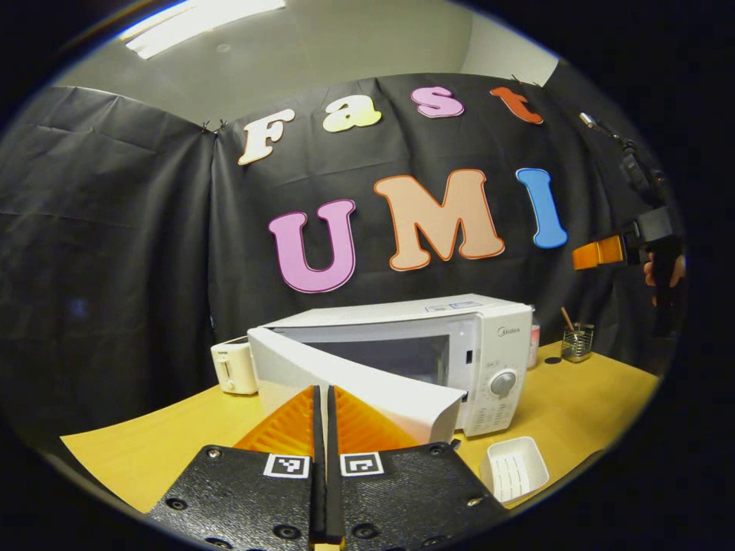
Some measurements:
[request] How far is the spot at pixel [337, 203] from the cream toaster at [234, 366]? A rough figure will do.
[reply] 58cm
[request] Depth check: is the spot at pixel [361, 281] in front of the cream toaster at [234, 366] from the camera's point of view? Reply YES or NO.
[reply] NO
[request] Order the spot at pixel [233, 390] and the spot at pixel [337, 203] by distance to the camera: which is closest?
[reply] the spot at pixel [233, 390]
